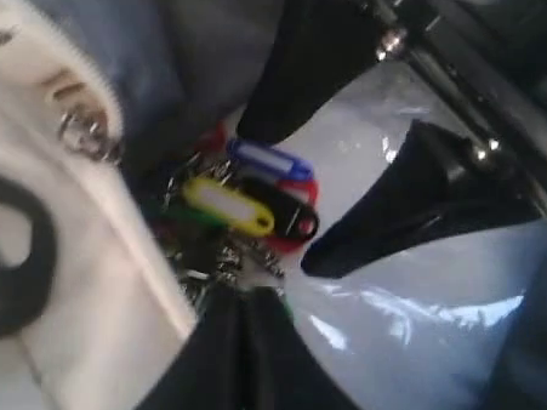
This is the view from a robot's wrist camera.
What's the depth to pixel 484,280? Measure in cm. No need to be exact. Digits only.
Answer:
29
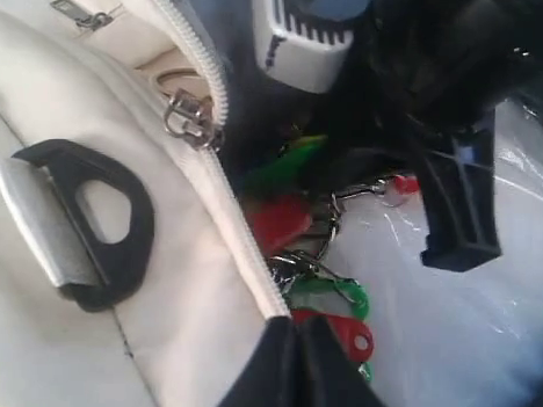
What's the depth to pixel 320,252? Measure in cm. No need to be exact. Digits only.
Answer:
27
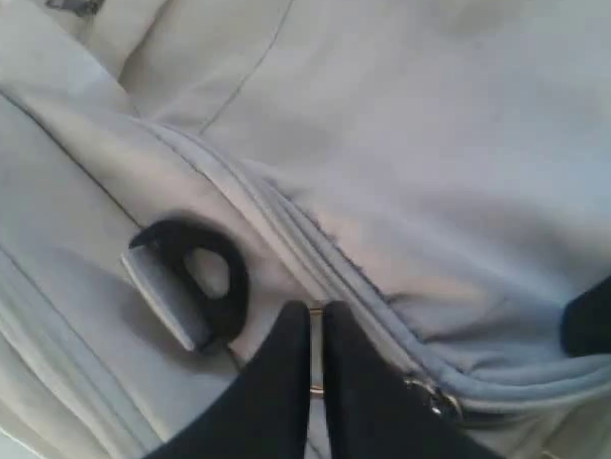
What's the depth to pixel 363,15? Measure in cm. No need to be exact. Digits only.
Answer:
27
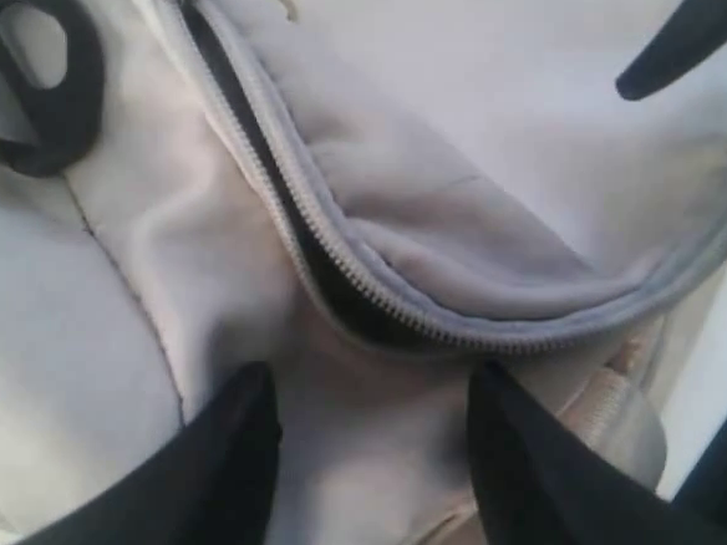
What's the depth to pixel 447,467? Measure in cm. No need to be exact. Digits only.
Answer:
12
